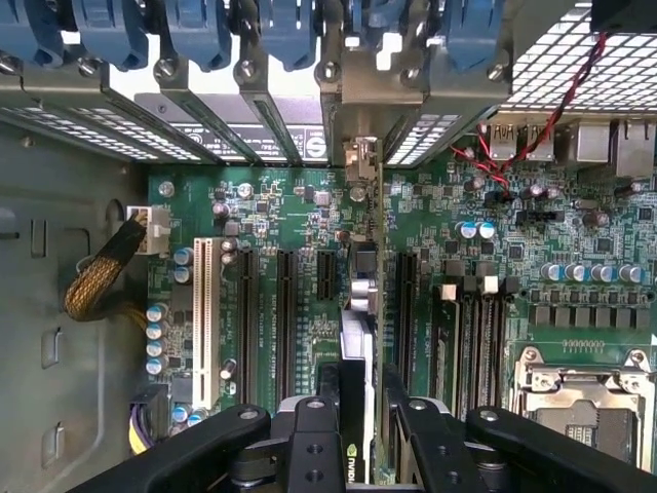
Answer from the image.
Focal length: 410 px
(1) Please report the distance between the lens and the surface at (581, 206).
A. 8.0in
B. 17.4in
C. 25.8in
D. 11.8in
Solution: A
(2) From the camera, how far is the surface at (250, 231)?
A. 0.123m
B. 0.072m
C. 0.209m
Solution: C
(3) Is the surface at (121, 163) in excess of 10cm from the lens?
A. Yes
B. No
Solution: A
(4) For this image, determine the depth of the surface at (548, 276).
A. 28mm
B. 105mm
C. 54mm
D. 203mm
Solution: D
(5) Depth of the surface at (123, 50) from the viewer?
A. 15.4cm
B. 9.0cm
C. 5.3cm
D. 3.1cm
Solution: B
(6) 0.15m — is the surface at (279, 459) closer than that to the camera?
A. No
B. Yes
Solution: B
